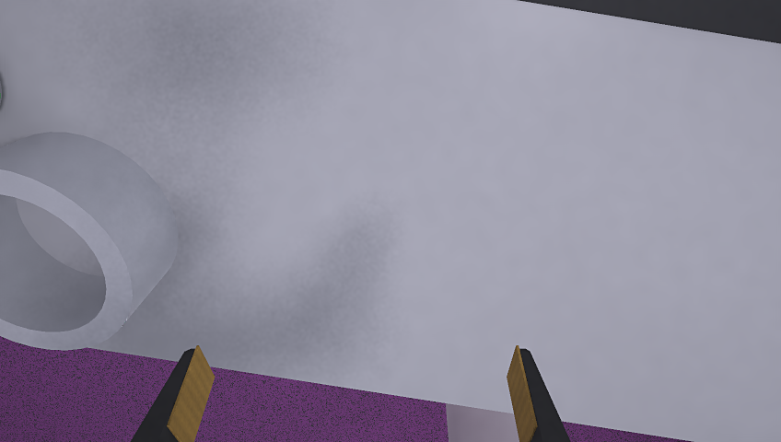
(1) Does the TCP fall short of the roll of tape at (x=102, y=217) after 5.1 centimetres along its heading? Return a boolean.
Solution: true
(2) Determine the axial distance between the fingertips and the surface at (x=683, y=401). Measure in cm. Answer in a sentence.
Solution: That'd be 8.1 centimetres.
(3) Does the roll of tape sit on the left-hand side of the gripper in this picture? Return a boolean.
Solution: true
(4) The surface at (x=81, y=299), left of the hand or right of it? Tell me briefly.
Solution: Confirmed: left.
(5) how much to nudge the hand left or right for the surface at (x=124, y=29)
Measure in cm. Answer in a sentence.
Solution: My estimate is 11.2 centimetres left.
